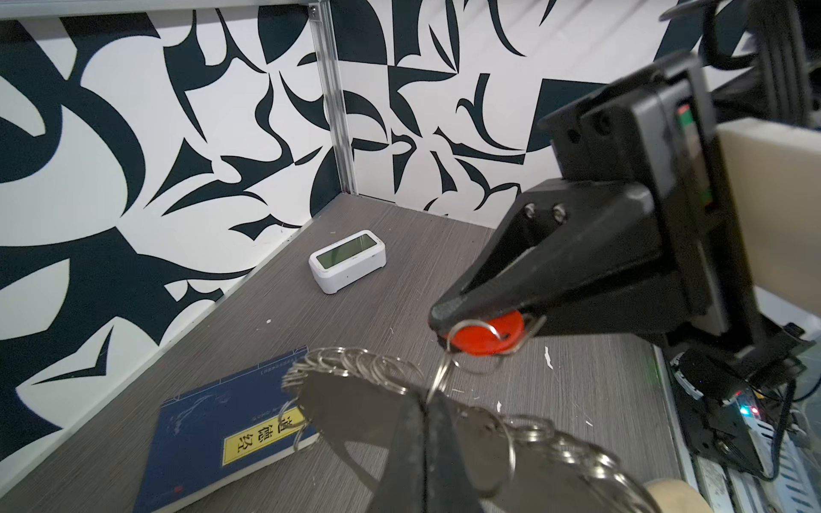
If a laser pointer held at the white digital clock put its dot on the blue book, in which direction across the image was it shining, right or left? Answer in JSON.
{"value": "left"}
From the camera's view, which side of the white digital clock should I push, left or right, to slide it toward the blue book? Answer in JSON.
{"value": "right"}
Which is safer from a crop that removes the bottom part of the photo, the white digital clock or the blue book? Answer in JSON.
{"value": "the white digital clock"}
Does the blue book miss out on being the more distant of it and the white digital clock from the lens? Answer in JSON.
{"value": "yes"}
